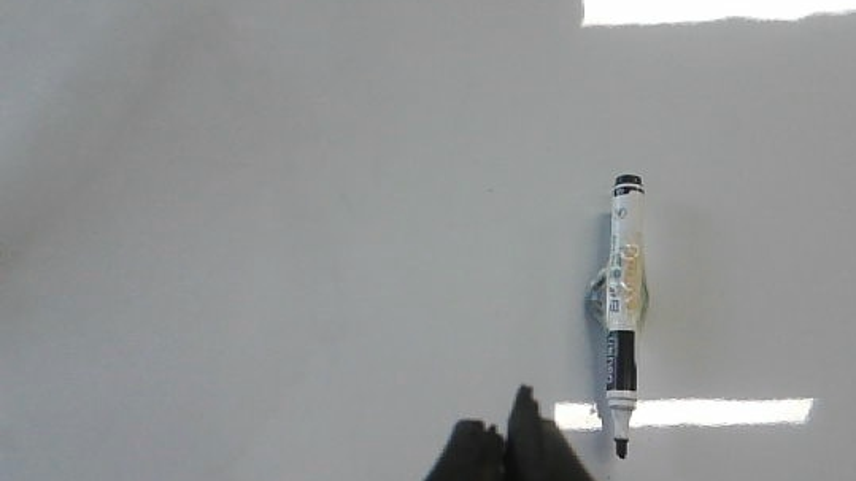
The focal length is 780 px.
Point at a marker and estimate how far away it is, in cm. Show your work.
Pixel: (623, 305)
Opposite edges: (621, 457), (625, 175)
Span in pixels = sqrt((625 - 621)^2 + (457 - 175)^2) = 282 px
Physical span ≈ 13.7 cm
Depth = focal length * physical span / span in pixels = 780 * 13.7 / 282 = 37.9 cm
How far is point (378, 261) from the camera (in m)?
0.40
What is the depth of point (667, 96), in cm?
42.3
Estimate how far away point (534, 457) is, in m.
0.10
